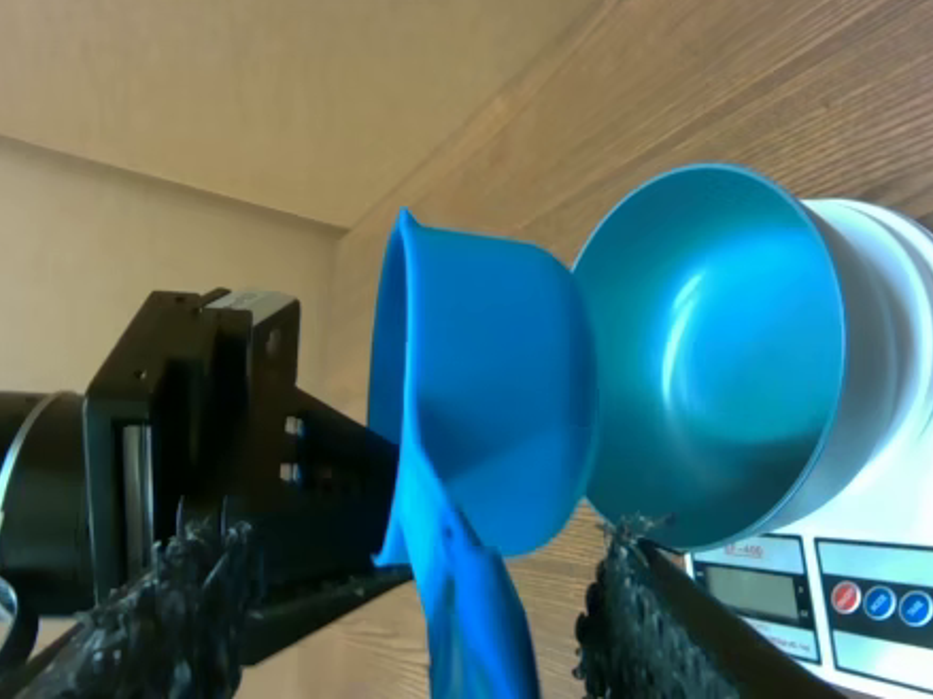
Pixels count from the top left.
**Considering only straight-line distance, is the scale seen at (880, 589) more than 20 inches from the gripper's fingertips? True or false?**
False

**keeping the gripper still, which horizontal direction in the frame should the display go to line up with it?**
left

